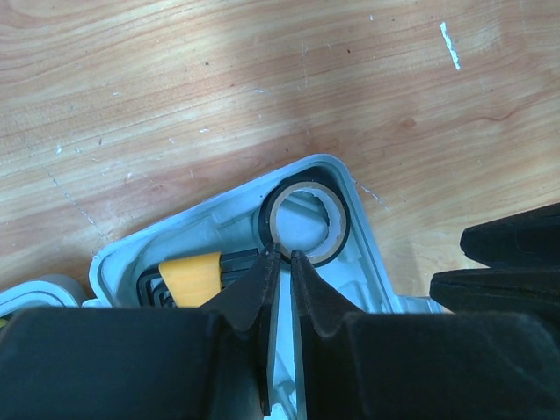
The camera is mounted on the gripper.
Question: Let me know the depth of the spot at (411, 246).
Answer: Somewhere near 196 millimetres.

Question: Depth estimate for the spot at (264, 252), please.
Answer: 138 millimetres.

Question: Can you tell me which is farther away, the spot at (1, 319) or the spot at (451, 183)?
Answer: Farther: the spot at (451, 183)

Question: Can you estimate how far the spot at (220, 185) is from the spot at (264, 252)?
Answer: About 48 millimetres.

